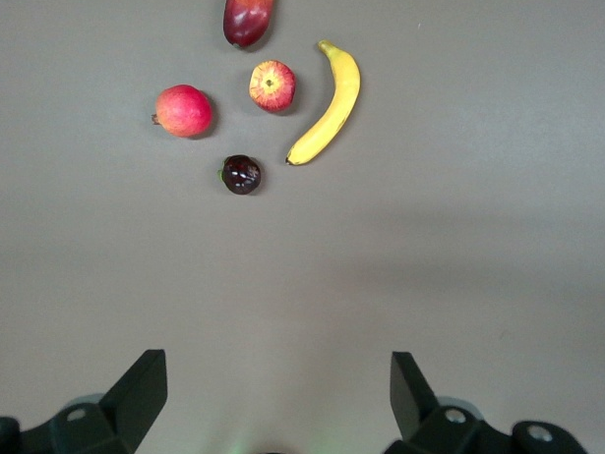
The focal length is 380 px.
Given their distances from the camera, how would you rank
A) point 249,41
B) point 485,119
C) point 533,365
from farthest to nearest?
point 533,365 > point 485,119 > point 249,41

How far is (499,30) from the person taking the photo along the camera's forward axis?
572 millimetres

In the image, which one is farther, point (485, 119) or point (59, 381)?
point (59, 381)

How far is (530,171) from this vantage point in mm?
606

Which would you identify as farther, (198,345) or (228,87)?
(198,345)

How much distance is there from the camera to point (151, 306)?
0.667 meters

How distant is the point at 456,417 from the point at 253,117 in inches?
22.21

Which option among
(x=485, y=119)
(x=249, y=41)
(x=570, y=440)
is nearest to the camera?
(x=570, y=440)

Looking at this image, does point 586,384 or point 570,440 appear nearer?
point 570,440

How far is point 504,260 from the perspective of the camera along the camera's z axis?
0.633m

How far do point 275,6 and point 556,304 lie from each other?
0.668 metres

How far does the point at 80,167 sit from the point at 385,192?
504mm

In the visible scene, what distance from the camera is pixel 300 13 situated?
57.7 centimetres

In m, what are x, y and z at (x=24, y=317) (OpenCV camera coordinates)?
(-0.500, 0.163, 0.677)

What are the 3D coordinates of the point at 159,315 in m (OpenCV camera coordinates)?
(-0.252, 0.157, 0.669)

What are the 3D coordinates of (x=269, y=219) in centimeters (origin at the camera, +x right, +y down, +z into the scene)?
(-5.6, -1.2, 63.4)

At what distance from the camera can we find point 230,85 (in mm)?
598

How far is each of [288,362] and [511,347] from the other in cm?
39.0

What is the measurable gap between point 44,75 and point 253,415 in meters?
0.678

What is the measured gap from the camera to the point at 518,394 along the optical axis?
0.676 metres

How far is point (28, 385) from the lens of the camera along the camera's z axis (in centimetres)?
70.1

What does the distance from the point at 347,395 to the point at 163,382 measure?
0.604m

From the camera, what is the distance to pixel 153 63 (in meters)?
0.595
